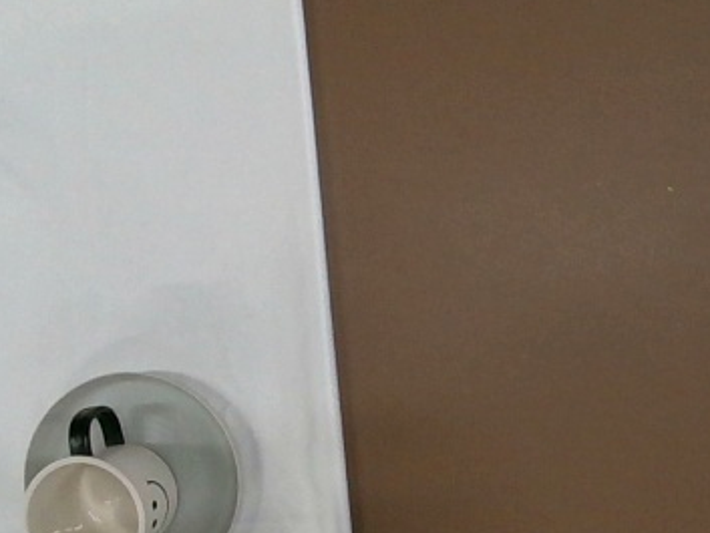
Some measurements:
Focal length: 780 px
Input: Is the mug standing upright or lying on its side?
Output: The mug is lying on its side on the plate.
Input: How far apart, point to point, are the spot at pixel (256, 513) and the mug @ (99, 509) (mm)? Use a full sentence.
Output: The 3D distance between the spot at pixel (256, 513) and the mug @ (99, 509) comes to 135 mm.
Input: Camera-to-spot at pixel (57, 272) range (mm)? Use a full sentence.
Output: Measured from the camera, the spot at pixel (57, 272) is 688 mm away.
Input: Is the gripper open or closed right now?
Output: No gripper is visible
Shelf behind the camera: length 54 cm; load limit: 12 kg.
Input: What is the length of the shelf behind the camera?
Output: 54 cm
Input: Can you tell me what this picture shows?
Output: A cream mug with a black handle and a simple drawn face rests on a gray plate, on a white cloth beside a brown surface.
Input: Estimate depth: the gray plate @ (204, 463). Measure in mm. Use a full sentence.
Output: Measured from the camera, the gray plate @ (204, 463) is 653 mm away.
